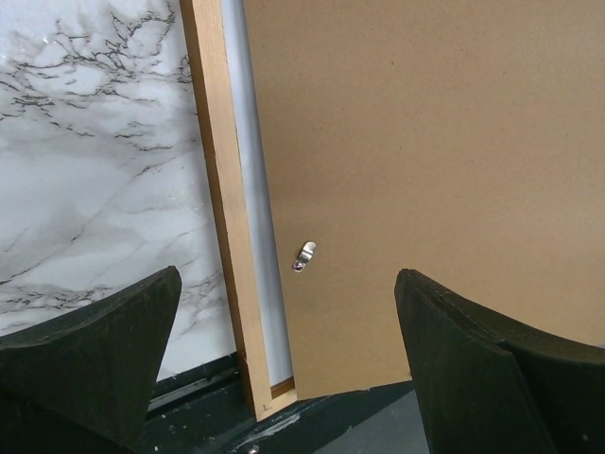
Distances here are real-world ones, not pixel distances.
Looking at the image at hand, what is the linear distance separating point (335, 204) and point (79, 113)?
0.496ft

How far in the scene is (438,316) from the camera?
102 mm

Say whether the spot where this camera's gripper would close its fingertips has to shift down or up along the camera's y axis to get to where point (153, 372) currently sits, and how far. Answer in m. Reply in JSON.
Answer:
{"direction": "down", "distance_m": 0.028}

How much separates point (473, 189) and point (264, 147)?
0.469 feet

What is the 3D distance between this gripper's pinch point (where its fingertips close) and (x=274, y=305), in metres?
0.146

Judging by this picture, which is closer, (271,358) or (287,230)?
(287,230)

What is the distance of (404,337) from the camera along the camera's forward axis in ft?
0.449

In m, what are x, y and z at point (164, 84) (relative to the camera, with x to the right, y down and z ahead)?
(-0.077, -0.081, 0.202)

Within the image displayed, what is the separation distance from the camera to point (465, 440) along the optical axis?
0.286 feet

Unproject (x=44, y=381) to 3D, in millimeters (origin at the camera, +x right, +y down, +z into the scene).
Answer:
(-50, 29, 70)

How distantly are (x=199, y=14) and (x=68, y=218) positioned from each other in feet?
0.412

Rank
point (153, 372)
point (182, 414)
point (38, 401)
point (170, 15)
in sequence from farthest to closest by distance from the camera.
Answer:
point (182, 414) → point (170, 15) → point (153, 372) → point (38, 401)

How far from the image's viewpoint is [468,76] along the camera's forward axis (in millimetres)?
223

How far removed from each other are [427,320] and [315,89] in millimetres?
155

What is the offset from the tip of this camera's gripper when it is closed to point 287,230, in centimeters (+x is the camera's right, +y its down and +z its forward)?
(-0.5, -2.0, 10.1)

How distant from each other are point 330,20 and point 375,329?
0.210 meters

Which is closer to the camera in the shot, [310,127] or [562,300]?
[310,127]

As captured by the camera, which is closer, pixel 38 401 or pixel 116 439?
pixel 38 401

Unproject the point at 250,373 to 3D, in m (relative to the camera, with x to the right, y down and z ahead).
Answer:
(-0.040, 0.104, 0.271)

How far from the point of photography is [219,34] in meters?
0.192

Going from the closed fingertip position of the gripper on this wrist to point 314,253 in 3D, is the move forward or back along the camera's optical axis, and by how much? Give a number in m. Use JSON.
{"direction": "forward", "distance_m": 0.106}

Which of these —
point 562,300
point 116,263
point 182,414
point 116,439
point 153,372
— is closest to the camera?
point 116,439

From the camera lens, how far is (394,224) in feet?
0.820

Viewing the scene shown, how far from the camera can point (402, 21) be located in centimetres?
21.0

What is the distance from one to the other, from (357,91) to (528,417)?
0.632 ft

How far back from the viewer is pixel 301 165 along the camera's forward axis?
0.234 m

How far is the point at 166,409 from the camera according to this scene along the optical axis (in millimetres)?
265
